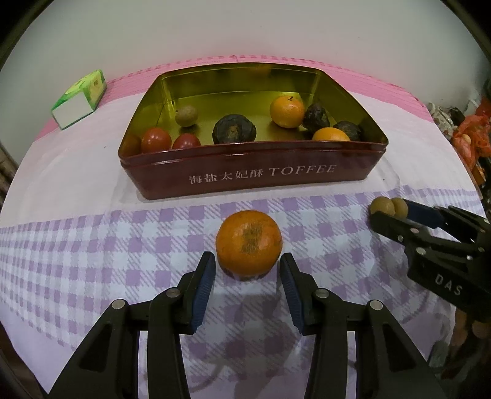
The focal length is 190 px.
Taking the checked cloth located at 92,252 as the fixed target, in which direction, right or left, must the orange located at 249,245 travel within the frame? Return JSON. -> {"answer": "left"}
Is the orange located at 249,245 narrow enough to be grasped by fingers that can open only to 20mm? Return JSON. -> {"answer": false}
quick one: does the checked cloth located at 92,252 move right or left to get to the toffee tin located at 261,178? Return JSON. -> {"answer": "right"}
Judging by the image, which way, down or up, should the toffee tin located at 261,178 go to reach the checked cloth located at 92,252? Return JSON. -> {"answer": "down"}
